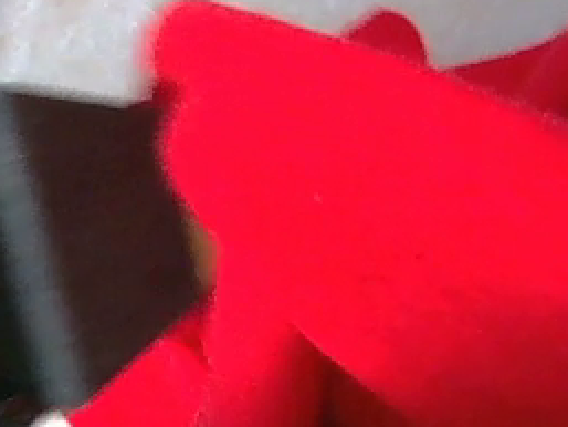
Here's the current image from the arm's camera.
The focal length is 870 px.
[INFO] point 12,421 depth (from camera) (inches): 6
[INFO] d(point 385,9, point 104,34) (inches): 8
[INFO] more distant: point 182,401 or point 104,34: point 104,34
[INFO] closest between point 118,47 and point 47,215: point 47,215
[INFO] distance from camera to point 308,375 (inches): 3
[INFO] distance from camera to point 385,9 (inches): 14
